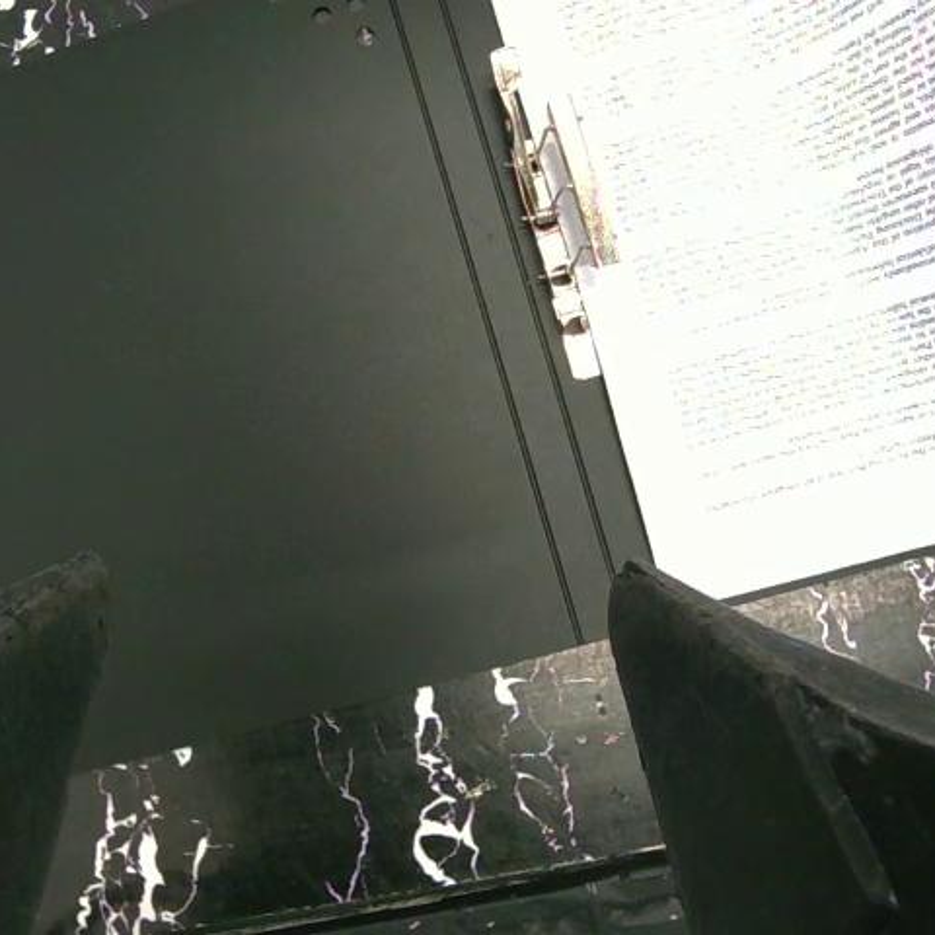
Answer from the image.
distance gripper fingertips→the folder?
A: 21 inches B: 4 inches C: 45 inches D: 10 inches
D
